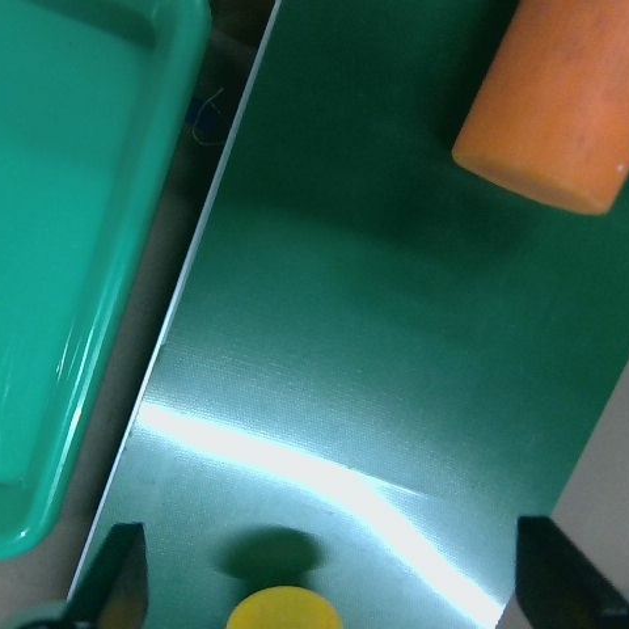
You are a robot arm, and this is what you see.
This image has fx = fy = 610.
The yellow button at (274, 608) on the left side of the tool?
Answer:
yes
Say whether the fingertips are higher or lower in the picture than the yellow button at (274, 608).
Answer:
The fingertips are higher in the picture.
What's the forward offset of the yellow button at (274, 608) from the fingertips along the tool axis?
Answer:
3.5 cm more.
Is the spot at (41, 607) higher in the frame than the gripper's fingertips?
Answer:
No.
